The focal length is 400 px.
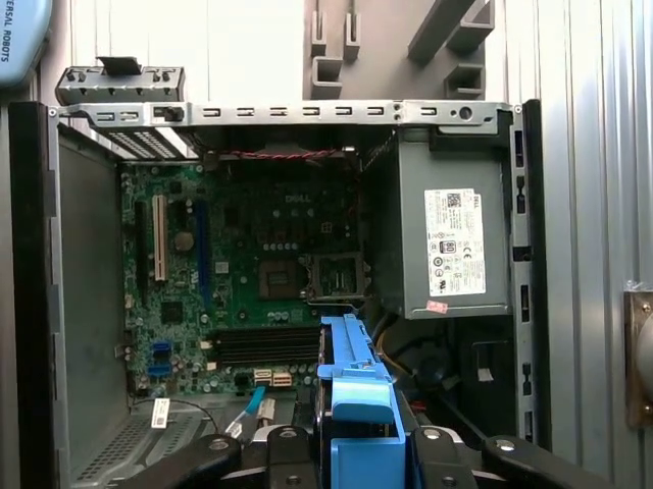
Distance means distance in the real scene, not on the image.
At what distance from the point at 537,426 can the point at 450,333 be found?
0.163 metres

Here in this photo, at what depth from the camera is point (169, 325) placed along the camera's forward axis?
41.2cm

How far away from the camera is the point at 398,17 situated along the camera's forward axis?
447mm

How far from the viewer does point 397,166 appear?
0.295m

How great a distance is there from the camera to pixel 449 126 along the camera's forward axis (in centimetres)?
28.2

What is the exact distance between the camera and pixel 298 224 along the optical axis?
1.385 feet

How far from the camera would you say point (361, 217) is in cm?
42.9

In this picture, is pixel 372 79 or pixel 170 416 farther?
pixel 372 79

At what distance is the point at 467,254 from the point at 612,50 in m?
0.387

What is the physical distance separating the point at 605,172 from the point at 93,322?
1.874 ft

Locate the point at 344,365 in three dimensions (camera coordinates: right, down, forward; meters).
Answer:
(0.007, 0.043, 0.150)

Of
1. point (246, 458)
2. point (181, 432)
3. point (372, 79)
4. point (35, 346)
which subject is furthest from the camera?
point (372, 79)

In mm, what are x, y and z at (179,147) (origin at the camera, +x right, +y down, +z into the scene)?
(-136, -95, 372)

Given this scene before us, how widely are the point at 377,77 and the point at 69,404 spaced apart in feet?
1.391

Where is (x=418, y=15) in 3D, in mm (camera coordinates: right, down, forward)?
(104, -263, 449)

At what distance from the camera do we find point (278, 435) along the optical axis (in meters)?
0.109

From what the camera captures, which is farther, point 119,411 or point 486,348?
point 119,411

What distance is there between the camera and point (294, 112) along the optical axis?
0.270 metres

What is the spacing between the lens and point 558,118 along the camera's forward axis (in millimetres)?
470

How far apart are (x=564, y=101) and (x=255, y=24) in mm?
368

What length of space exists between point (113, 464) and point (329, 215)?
289 millimetres

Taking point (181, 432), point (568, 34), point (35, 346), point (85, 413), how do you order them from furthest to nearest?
point (568, 34) > point (181, 432) > point (85, 413) > point (35, 346)

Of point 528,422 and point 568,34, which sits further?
point 568,34
